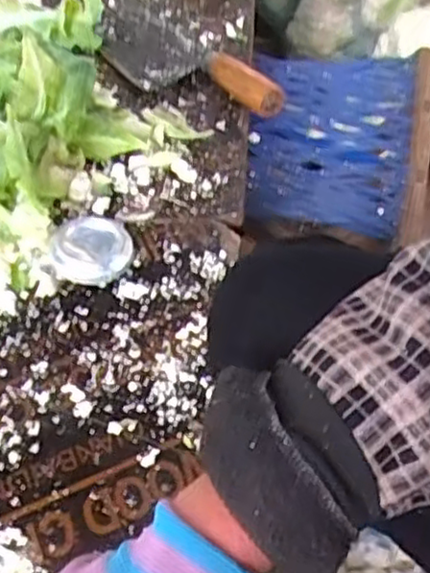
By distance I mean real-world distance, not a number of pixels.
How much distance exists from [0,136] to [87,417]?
0.783 ft

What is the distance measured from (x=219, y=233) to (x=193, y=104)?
0.20 meters

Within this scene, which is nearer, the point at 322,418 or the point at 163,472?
the point at 322,418

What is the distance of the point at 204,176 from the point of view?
2.136 ft

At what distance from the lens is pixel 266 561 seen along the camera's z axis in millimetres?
310

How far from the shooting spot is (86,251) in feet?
1.89

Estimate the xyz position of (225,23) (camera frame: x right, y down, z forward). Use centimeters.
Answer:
(1.4, -31.0, 85.0)

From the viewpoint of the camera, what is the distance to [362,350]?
338 mm

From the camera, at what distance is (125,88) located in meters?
0.77

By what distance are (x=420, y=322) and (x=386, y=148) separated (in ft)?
1.67

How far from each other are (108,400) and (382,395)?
0.780 feet

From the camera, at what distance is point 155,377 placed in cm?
50.7

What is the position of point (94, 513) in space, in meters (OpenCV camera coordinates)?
(-0.077, 0.146, 0.451)

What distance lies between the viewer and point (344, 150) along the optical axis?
811 millimetres

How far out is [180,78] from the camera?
0.77 metres

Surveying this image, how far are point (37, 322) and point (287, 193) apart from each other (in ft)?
1.12

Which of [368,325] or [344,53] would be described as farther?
[344,53]

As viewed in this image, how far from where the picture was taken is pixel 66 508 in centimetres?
45.3

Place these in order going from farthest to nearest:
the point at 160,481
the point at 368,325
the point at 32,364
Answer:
1. the point at 32,364
2. the point at 160,481
3. the point at 368,325

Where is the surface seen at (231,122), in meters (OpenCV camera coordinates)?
(0.018, -0.163, 0.712)

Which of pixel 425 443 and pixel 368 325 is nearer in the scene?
pixel 425 443

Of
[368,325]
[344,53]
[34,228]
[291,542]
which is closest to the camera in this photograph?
[291,542]

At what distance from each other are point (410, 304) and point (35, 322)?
32.1cm
